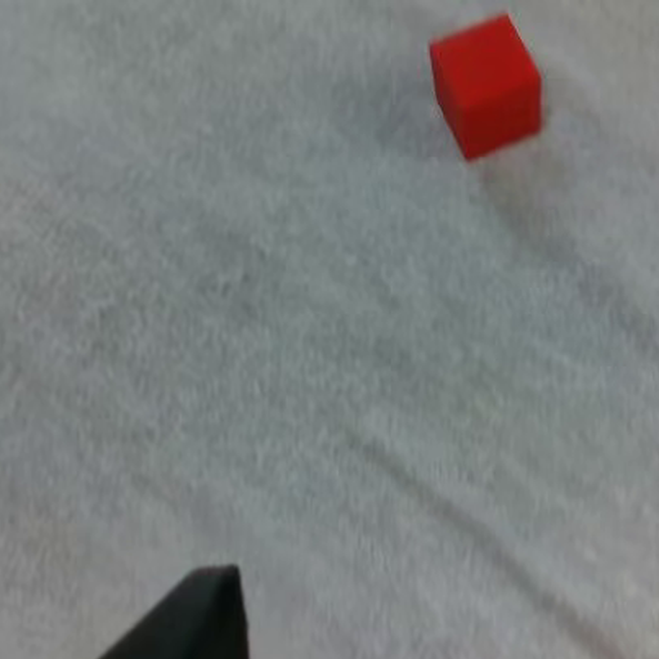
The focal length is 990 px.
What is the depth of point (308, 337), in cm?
44.2
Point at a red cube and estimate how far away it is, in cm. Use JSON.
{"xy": [488, 84], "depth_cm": 43.4}
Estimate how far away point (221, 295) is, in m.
0.453
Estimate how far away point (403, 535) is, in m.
0.409
